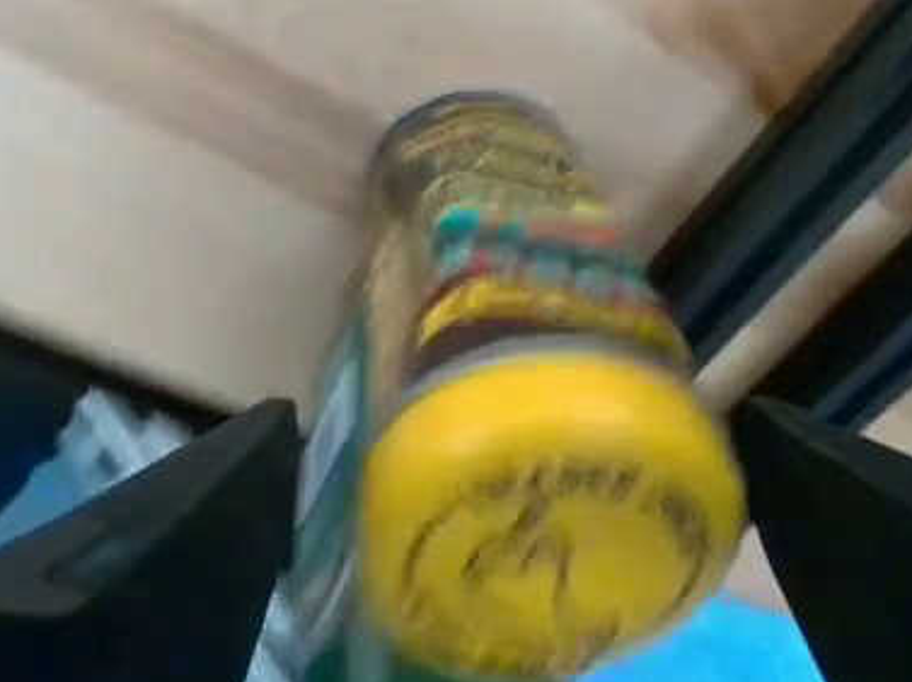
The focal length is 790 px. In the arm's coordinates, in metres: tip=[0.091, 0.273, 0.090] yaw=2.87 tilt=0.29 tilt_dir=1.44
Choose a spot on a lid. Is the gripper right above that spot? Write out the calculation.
Lid: pixel (552, 518)
Spot straight below the gripper: (533, 428)
Gap right in the picture ≈ -0.001 m
Gap up in the picture ≈ 0.012 m (measured parallel to the ground, though from here the point appears below the landing spot)
Picture right, in the arm's axes = (cos(yaw), sin(yaw)) = (cos(2.87), sin(2.87)) = (-0.963, 0.268)
Picture up, in the arm's axes = (-sin(yaw), cos(yaw)) = (-0.268, -0.963)
Move = gap right × picture right + gap up × picture up = -0.001 × (-0.963, 0.268) + 0.012 × (-0.268, -0.963) = (-0.002, -0.012) m
New position = tip + move = (0.091, 0.273) + (-0.002, -0.012) = (0.089, 0.261) m
Length of the move = √((-0.002)² + (-0.012)²) = 0.012 m
Lined up (within 0.02 m)? 0.012 < 0.02, so yes
